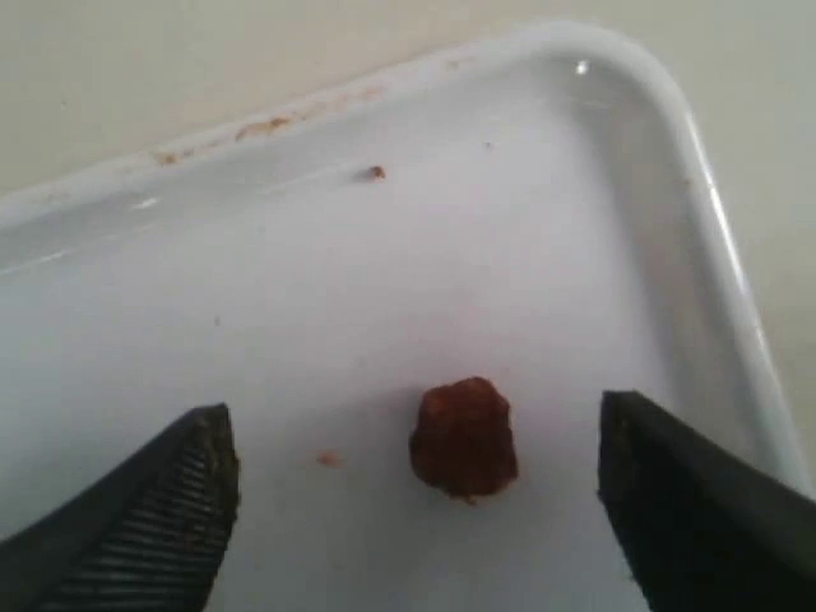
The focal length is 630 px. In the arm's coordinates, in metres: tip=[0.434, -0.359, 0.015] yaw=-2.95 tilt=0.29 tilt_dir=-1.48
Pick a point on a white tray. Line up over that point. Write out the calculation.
White tray: at (539, 247)
Where the gripper would land: (411, 424)
Gap right in the picture ≈ 0.031 m
Gap up in the picture ≈ 0.037 m
Picture right, in the arm's axes = (cos(yaw), sin(yaw)) = (cos(-2.95), sin(-2.95)) = (-0.982, -0.190)
Picture up, in the arm's axes = (-sin(yaw), cos(yaw)) = (0.190, -0.982)
Move = gap right × picture right + gap up × picture up = 0.031 × (-0.982, -0.190) + 0.037 × (0.190, -0.982) = (-0.023, -0.042) m
Target = tip + move = (0.434, -0.359) + (-0.023, -0.042) = (0.411, -0.401) m
Distance to move = √((-0.023)² + (-0.042)²) = 0.048 m
Lined up to begin with (within 0.02 m)? 0.048 ≥ 0.02, so no
